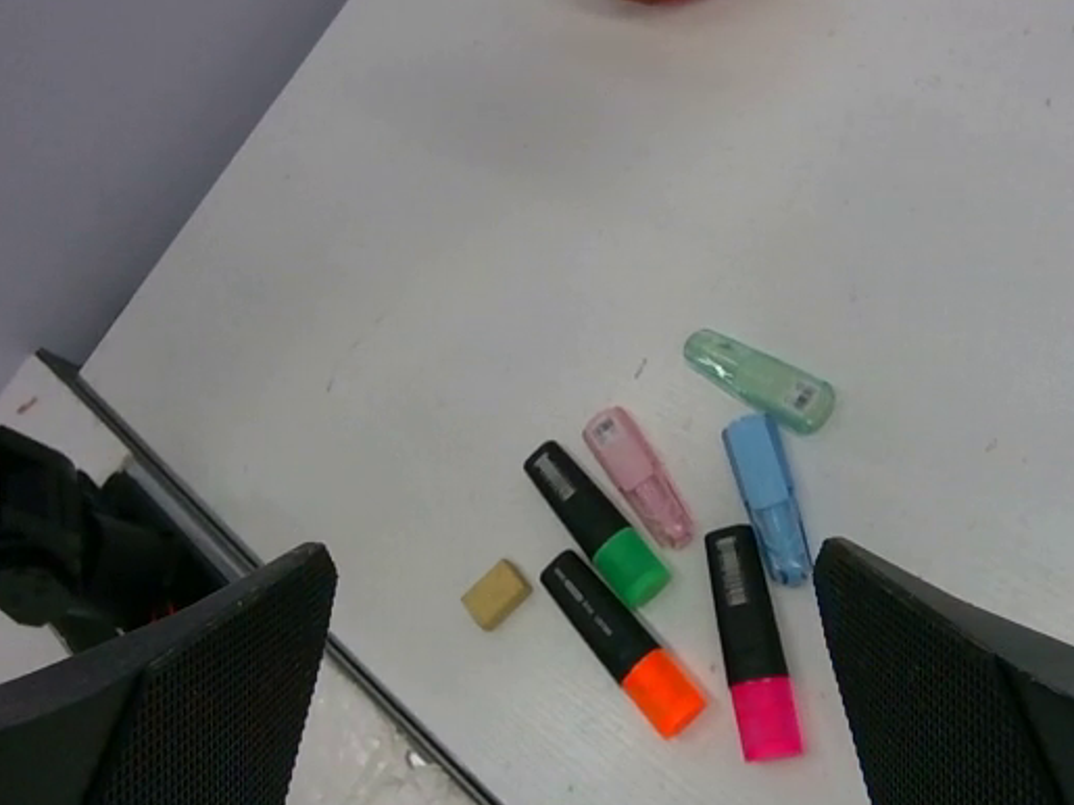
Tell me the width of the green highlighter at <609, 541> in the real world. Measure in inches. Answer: 1.0 in
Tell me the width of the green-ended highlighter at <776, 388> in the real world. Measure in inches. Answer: 1.0 in
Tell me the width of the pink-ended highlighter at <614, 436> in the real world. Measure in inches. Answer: 1.0 in
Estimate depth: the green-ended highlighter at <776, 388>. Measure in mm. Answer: 401 mm
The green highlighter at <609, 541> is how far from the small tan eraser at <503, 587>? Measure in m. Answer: 0.064 m
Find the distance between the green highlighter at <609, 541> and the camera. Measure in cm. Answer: 40.7 cm
